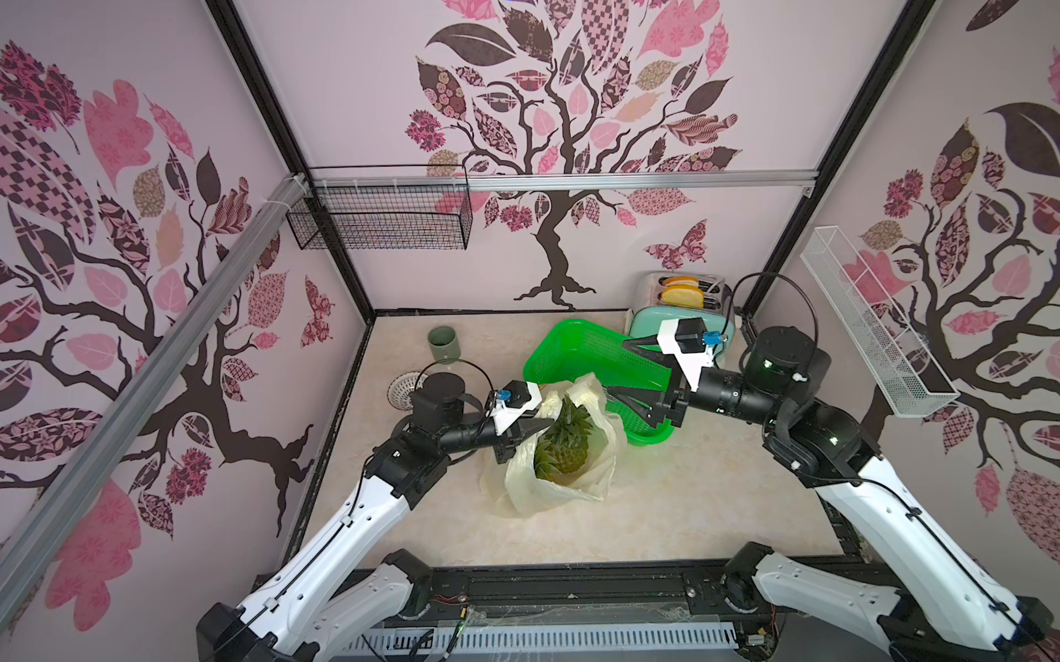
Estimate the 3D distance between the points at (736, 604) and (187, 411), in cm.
98.6
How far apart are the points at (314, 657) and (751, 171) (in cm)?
119.5
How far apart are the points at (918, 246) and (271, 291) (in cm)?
125.1
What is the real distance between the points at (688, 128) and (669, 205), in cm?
18.9
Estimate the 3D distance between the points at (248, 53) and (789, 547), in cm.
139.4
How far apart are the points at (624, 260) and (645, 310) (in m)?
0.22
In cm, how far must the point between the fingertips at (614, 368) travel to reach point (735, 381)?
15.0
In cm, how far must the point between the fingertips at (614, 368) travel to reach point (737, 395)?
15.5
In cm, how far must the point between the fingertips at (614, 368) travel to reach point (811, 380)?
22.6
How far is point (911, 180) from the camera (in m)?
0.73
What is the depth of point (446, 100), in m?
0.82
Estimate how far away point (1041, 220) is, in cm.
54.3
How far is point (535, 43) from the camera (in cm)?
75.2
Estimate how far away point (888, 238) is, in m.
0.78
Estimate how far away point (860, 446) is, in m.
0.42
